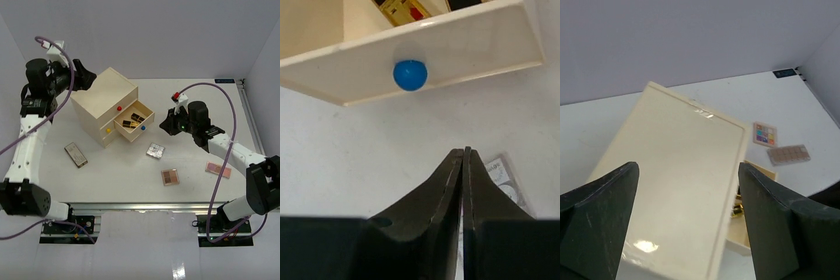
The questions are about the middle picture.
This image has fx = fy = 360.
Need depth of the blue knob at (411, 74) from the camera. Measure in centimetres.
19.7 cm.
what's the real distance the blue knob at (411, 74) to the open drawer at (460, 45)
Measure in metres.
0.033 m.
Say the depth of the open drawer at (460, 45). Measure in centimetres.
18.0 cm.
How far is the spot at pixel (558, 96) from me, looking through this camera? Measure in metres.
0.277 m.
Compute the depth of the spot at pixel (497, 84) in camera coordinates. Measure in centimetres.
30.4 cm.
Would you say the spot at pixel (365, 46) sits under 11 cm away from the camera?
No.
